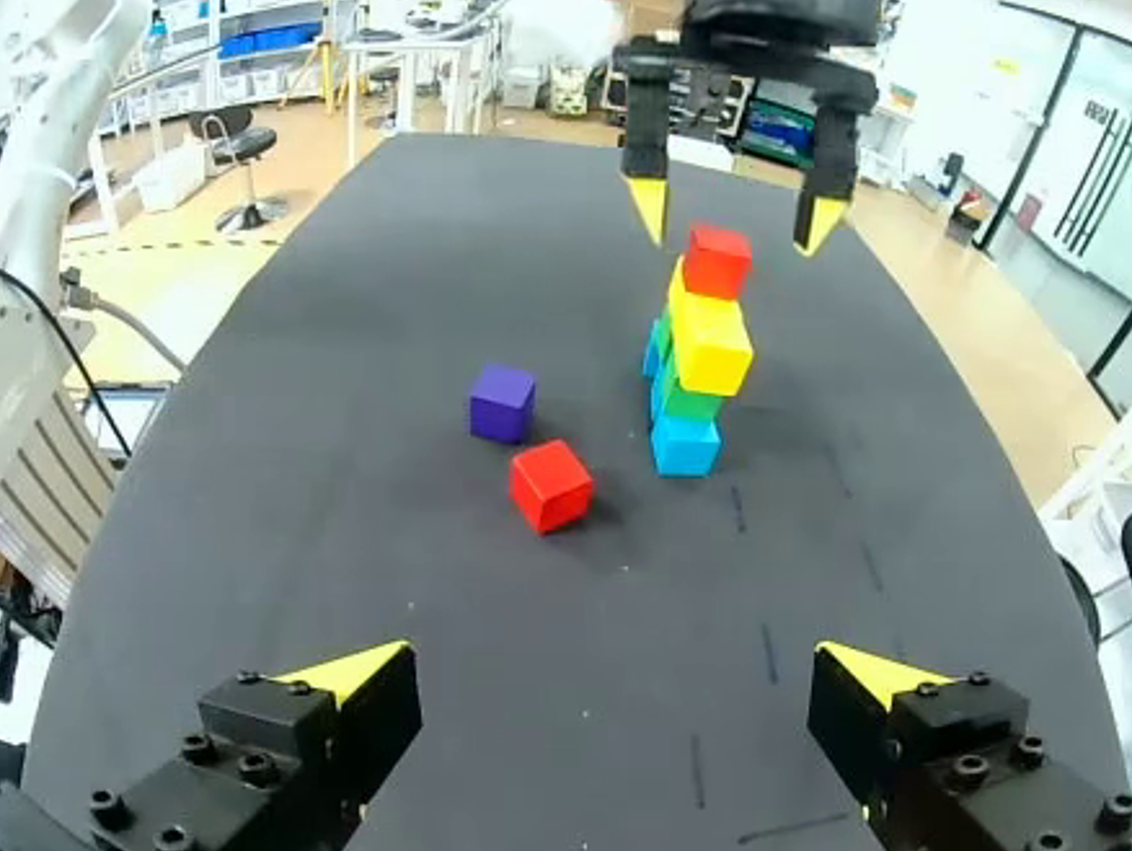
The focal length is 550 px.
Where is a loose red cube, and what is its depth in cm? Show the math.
Location: (546, 487)
Endpoints: (528, 447), (573, 523)
Size in pixels = √((573 - 528)² + (523 - 447)²) = 88 px
Actual size ≈ 4.5 cm
Distance = focal length × actual size / size in pixels = 550 × 4.5 / 88 = 28.1 cm
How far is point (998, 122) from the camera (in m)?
3.21
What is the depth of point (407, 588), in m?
0.24
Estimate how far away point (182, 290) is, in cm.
152.7
